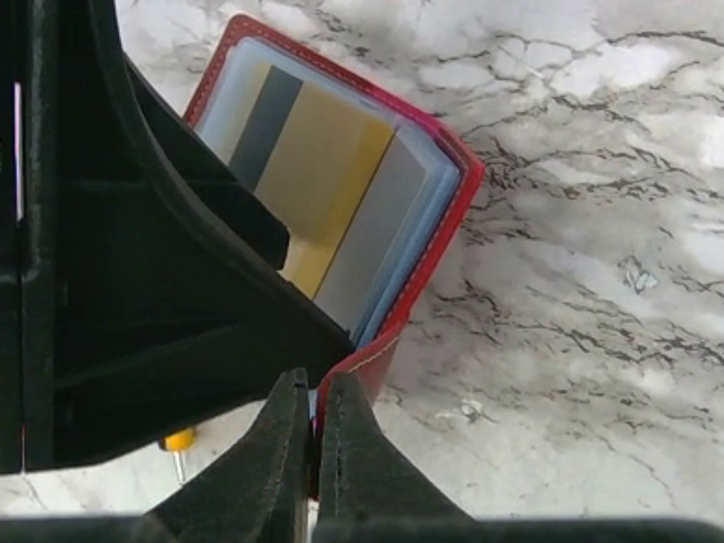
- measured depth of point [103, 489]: 32 centimetres.
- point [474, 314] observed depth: 24 centimetres.
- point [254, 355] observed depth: 17 centimetres.
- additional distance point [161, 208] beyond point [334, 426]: 3 centimetres.
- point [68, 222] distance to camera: 13 centimetres.
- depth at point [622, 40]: 22 centimetres.
